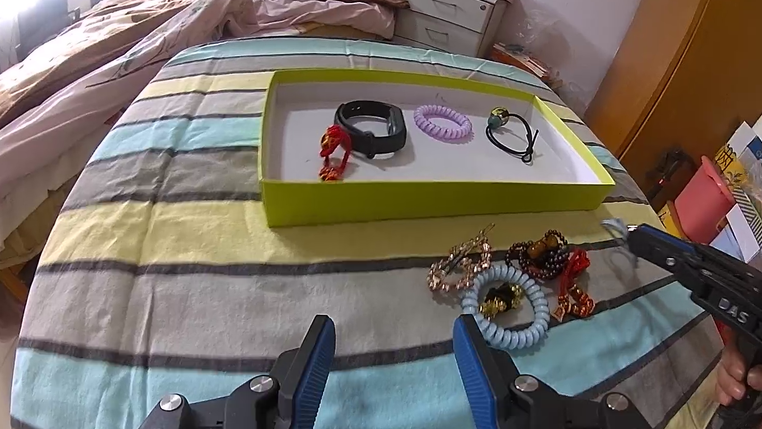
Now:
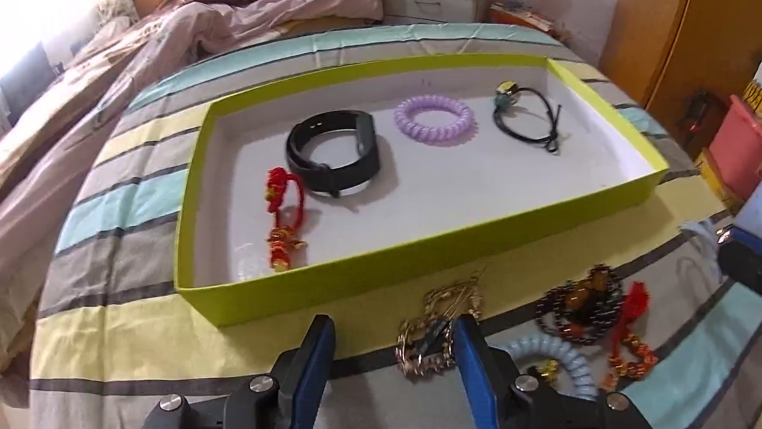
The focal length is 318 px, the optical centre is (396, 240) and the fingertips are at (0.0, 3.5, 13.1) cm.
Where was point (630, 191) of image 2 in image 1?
[580, 193]
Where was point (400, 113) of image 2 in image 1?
[419, 114]
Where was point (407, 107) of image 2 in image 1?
[423, 111]
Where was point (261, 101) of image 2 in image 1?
[310, 81]
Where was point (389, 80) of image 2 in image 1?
[412, 88]
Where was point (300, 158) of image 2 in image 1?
[349, 125]
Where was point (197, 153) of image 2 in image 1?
[266, 105]
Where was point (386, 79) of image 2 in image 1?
[409, 87]
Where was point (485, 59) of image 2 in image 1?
[487, 88]
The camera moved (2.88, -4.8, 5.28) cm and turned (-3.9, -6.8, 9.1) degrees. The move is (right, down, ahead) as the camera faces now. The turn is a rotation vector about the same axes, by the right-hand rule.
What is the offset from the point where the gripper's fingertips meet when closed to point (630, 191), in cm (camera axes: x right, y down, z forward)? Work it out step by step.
In image 1: (580, 193)
Lens distortion: too large to triangulate
Depth by eye ≈ 14.6 cm
Right of the camera ≈ 13.5 cm
Down from the camera ≈ -2.8 cm
From the fingertips = (right, down, depth) - fingertips = (13.5, -2.8, 14.6) - (0.0, 3.5, 13.1) = (13.5, -6.3, 1.5) cm
If I closed now, would that point be between the fingertips? no
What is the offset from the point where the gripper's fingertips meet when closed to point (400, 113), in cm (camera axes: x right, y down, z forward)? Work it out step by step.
In image 1: (419, 114)
Lens distortion: small
Without the rotation = (419, 114) rotated by (3.9, 6.8, -9.1) degrees = (436, 81)
Shift in x = 436 - 400 = 36 px
Pixels from centre = 436 - 396 = 40 px
Depth = (focal length * move right - pixels from centre * move ahead) / shift = (318 * 2.88 - 40 * 5.28) / 36 = (915.84 - 211.2) / 36 = 704.64 / 36 = 19.6 cm
Right of the camera ≈ 0.3 cm
Down from the camera ≈ -8.2 cm
From the fingertips = (right, down, depth) - fingertips = (0.3, -8.2, 19.6) - (0.0, 3.5, 13.1) = (0.3, -11.7, 6.5) cm
If I closed now, would that point be between the fingertips? no
